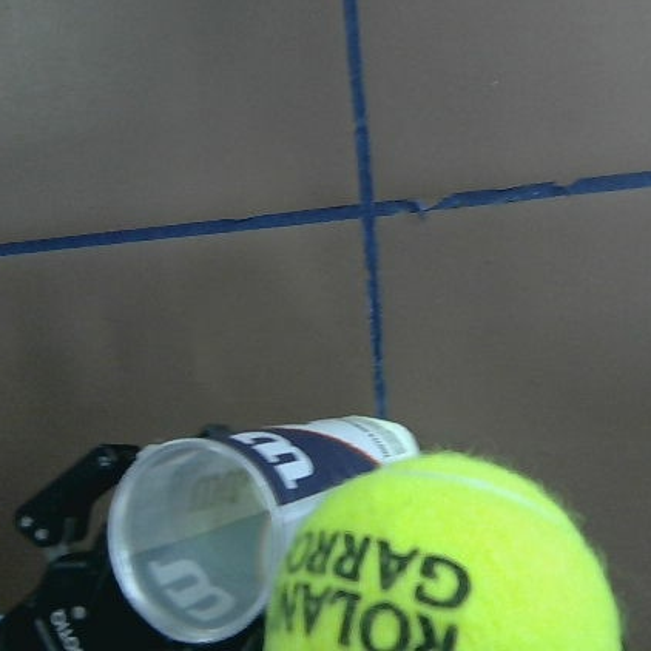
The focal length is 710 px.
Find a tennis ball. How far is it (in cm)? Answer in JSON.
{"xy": [440, 551], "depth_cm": 12.0}
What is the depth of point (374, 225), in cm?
48.4
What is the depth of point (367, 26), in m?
0.491
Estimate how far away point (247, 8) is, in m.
0.520
